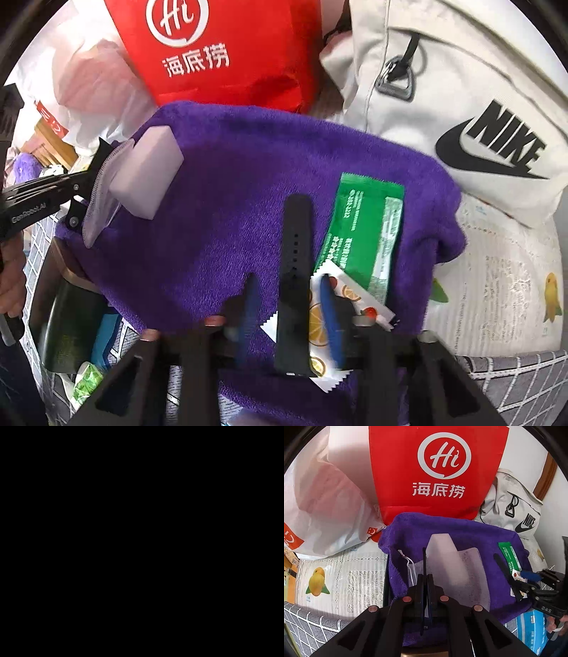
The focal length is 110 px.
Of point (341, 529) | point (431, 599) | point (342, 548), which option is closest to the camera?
point (431, 599)

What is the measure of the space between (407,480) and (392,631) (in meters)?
0.190

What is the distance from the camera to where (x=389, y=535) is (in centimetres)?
17.4

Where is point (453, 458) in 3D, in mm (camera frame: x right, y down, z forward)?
(45, -140, 121)

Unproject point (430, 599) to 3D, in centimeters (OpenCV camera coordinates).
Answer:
(0.5, 3.9, 7.8)

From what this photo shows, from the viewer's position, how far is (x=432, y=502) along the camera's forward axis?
0.639ft

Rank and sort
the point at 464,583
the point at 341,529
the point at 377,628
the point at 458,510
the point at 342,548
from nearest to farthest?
the point at 377,628 < the point at 464,583 < the point at 341,529 < the point at 342,548 < the point at 458,510

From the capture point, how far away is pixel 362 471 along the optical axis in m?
0.194

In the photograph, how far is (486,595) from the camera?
0.316ft

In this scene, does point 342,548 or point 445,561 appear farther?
point 342,548

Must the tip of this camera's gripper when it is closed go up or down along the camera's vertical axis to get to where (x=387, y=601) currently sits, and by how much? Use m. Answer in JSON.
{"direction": "down", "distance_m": 0.031}

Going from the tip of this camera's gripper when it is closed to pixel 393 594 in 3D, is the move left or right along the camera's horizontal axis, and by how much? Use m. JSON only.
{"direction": "left", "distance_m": 0.042}

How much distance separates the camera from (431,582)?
0.334ft

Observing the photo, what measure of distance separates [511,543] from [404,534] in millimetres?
292

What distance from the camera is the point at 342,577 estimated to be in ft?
0.513

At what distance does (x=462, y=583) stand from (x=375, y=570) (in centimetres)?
14.3

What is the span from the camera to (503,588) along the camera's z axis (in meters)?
0.174

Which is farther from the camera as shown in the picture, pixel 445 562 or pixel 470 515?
pixel 470 515

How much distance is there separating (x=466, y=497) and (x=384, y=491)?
156mm

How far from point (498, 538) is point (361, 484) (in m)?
0.389

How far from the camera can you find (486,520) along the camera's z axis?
10.58 inches

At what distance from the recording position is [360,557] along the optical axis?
0.606ft

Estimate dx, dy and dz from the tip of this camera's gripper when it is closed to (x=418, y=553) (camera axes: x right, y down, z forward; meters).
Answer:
(-0.010, -0.027, 0.067)

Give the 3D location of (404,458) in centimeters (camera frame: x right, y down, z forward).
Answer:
(-2.9, -13.3, 11.7)

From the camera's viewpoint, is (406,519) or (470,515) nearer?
(406,519)

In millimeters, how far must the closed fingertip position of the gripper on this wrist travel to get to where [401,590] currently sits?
41

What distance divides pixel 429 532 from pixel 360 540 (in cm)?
13.9
